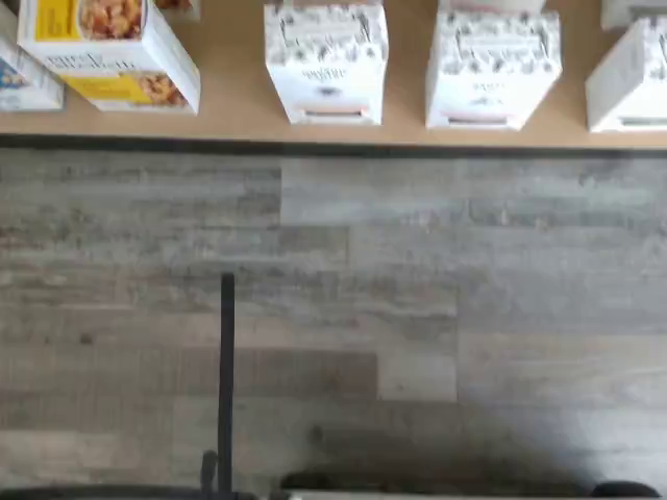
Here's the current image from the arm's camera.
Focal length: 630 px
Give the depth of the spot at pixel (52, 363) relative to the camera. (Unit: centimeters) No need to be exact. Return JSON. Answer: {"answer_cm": 88}
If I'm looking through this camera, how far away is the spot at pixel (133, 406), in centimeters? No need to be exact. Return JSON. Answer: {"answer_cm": 87}
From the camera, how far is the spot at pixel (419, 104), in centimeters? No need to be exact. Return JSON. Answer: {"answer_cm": 82}
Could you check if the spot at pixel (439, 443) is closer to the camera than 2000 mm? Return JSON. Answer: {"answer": true}
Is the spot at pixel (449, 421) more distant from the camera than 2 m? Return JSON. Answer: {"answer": false}
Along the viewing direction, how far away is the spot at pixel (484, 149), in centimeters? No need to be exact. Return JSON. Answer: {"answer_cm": 83}
